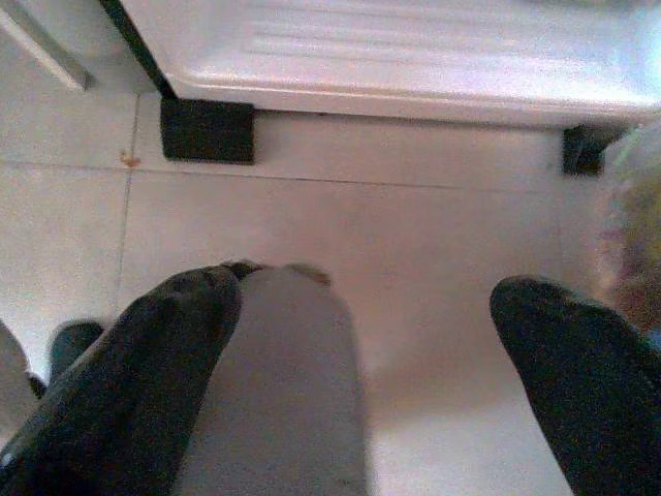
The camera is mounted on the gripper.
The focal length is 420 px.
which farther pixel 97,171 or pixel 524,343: Pixel 97,171
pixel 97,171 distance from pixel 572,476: 60.6 centimeters
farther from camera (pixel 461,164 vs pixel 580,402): Pixel 461,164
